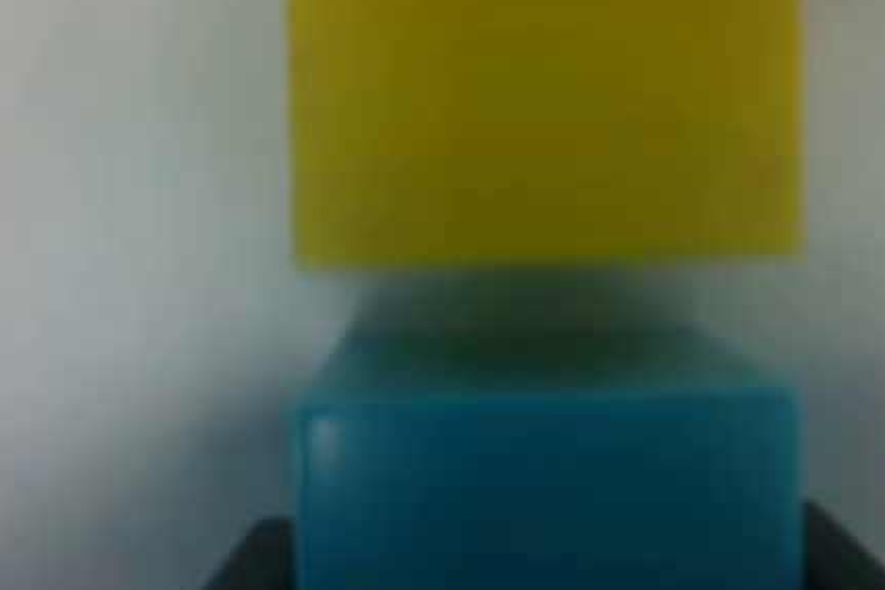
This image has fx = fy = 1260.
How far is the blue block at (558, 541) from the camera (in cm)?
10.5
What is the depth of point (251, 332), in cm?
13.1
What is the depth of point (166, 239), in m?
0.131
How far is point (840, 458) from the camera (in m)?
0.131
